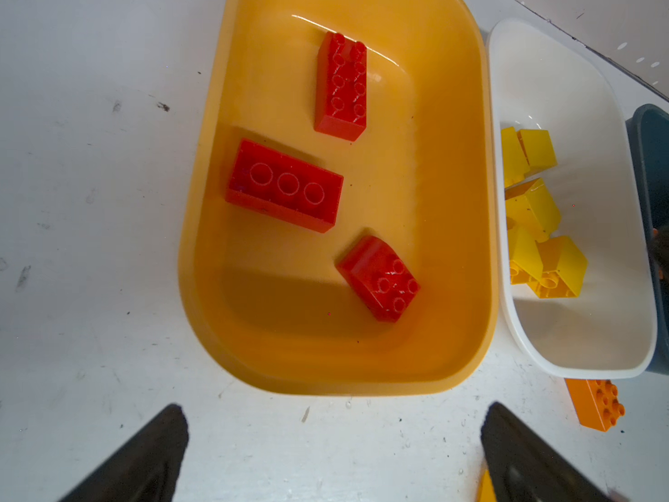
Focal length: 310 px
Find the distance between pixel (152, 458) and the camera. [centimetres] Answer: about 7.9 centimetres
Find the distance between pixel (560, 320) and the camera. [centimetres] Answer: about 28.3 centimetres
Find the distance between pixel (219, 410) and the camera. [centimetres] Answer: about 16.7 centimetres
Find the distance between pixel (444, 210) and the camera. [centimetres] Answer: about 21.2 centimetres
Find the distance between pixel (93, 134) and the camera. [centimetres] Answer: about 16.3 centimetres
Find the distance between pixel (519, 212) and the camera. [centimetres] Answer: about 25.5 centimetres
